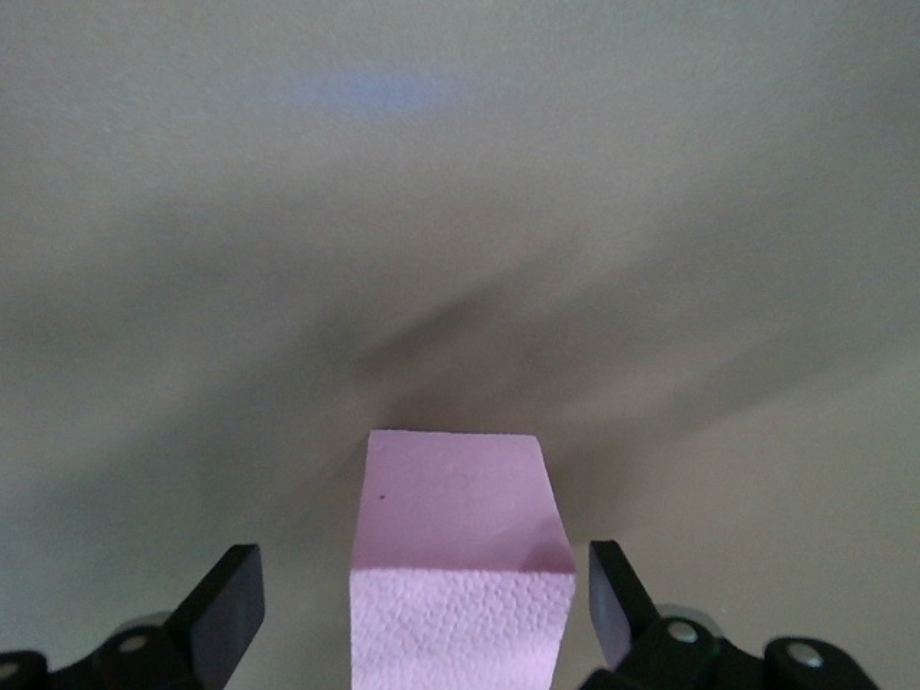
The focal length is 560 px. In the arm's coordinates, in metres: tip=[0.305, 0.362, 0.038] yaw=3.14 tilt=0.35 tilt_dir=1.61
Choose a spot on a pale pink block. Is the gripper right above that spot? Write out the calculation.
Pale pink block: at (465, 567)
Going straight down, the gripper lands at: (426, 549)
Offset right in the picture ~ 0.011 m
Offset up in the picture ~ 0.019 m (as if seen from straight overhead; perspective puts the point's pixel below the landing spot)
Picture right, in the arm's axes = (cos(yaw), sin(yaw)) = (cos(3.14), sin(3.14)) = (-1.000, 0.002)
Picture up, in the arm's axes = (-sin(yaw), cos(yaw)) = (-0.002, -1.000)
Move = offset right * picture right + offset up * picture up = 0.011 * (-1.000, 0.002) + 0.019 * (-0.002, -1.000) = (-0.011, -0.019) m
Goal = tip + move = (0.305, 0.362) + (-0.011, -0.019) = (0.294, 0.343) m
Length of the move = sqrt((-0.011)**2 + (-0.019)**2) = 0.022 m
Lined up (within 0.02 m)? 0.022 >= 0.02, so no
